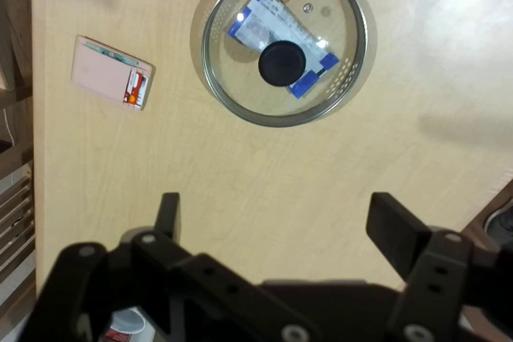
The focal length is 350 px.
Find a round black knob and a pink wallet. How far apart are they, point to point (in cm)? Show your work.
Round black knob: at (281, 64), depth ≈ 40.1 cm
Pink wallet: at (110, 72), depth ≈ 51.0 cm
Gap in the image plane ≈ 22.9 cm
Depth gap = 51.0 - 40.1 = 10.9 cm
Straight-line distance = √(gap in the image plane² + depth gap²) = √(22.9² + 10.9²) = 25.4 cm
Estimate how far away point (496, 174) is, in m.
0.517
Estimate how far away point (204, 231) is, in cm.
66.7
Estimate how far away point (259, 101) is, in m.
0.512
